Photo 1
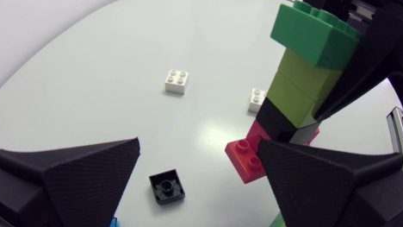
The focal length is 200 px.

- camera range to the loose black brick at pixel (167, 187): 8.2 inches
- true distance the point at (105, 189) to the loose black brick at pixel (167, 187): 5.7 inches
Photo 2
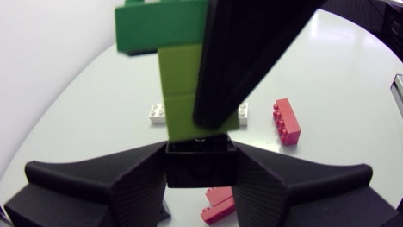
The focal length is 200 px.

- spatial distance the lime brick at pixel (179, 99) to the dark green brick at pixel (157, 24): 1.2 inches
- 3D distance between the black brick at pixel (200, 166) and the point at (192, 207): 6.6 inches
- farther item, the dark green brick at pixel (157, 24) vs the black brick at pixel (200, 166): The black brick
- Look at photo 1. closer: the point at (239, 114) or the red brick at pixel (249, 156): The red brick at pixel (249, 156)
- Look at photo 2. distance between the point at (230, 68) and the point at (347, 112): 11.8 inches
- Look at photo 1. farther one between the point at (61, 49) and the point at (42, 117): The point at (61, 49)
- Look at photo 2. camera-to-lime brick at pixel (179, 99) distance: 3.0 inches
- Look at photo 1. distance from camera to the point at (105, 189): 2.8 inches
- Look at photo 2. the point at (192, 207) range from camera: 9.0 inches
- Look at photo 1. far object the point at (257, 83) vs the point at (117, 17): The point at (117, 17)
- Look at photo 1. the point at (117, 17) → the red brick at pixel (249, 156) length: 20.6 inches
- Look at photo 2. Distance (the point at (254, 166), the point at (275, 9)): 2.4 inches
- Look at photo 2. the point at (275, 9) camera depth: 2.6 inches
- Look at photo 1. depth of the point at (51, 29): 15.7 inches
